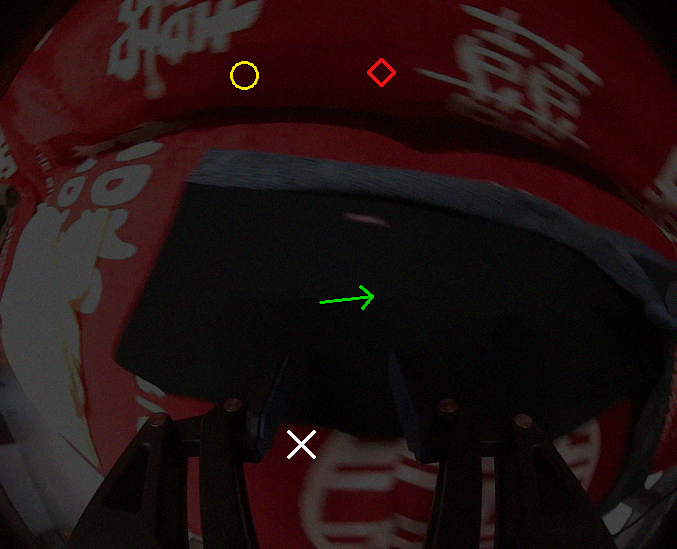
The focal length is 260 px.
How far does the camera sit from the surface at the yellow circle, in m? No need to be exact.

0.19

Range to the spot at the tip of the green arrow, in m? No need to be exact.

0.17

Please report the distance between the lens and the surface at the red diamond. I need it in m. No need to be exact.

0.17

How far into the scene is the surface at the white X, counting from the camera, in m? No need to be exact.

0.15

